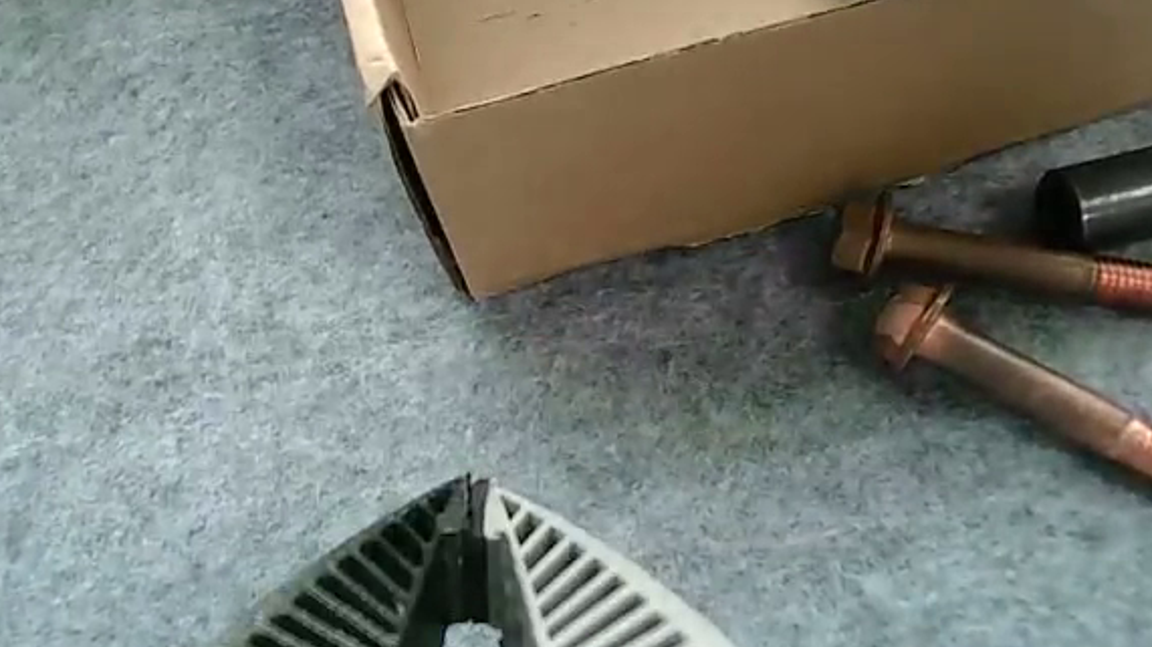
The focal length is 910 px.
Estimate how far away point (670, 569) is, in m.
0.167
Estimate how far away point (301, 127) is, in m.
0.234
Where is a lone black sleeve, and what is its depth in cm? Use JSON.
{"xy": [1104, 194], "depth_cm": 17.0}
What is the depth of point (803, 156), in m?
0.176
